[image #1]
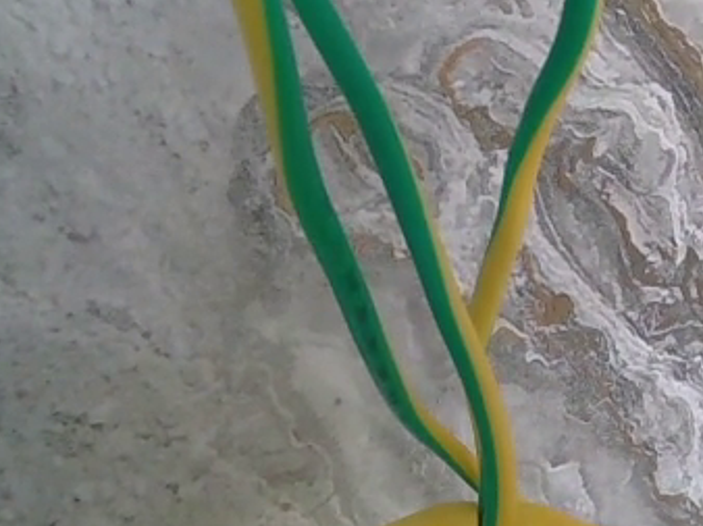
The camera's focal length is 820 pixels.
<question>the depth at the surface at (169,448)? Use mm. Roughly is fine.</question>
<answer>97 mm</answer>
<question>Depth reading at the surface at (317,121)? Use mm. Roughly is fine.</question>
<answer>101 mm</answer>
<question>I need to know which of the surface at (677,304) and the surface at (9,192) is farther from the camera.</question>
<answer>The surface at (677,304)</answer>
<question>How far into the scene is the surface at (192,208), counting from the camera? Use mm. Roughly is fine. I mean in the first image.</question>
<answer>96 mm</answer>
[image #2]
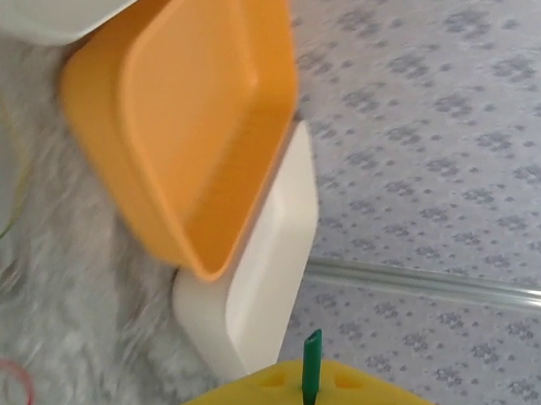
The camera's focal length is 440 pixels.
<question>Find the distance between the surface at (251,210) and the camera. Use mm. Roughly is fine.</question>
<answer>506 mm</answer>
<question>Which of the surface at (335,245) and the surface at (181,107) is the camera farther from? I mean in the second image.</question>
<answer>The surface at (335,245)</answer>
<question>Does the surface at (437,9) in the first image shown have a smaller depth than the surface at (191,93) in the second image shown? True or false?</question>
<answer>True</answer>
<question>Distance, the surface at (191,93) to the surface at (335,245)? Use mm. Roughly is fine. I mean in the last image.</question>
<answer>520 mm</answer>
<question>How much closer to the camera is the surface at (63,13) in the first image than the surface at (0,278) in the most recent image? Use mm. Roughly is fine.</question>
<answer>204 mm</answer>
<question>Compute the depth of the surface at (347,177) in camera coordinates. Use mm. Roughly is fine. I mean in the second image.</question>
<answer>754 mm</answer>
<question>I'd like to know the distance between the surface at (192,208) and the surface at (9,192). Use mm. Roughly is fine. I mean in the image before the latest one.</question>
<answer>18 mm</answer>
